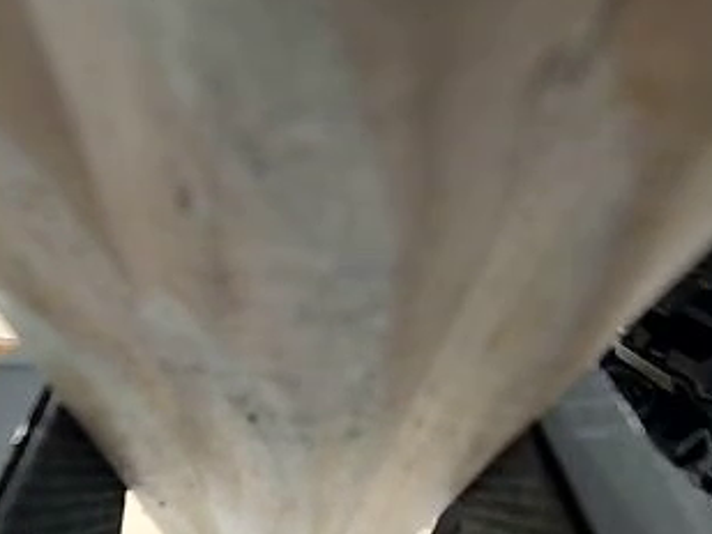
Query: how far away is pixel column 51, row 390 from the camera in this shot
Roughly is fine.
Result: Around 7cm.
Query: Please determine how far apart pixel column 623, row 33 and pixel column 284, row 307 are. Roughly is fine.
Result: Around 3cm.
Query: How far would I have to move to get from pixel column 217, row 104 to pixel column 51, row 390 in a straight line? Roughly is fine.
Result: Around 4cm.
Query: How much distance separates the camera from pixel column 217, row 104? Roughly is fine.
Result: Around 4cm.
Query: Pixel column 551, row 486 or pixel column 381, row 8, farther from camera?
Result: Pixel column 551, row 486.
Query: Need depth of pixel column 284, row 307 from the camera. Roughly is fine.
Result: Around 5cm.
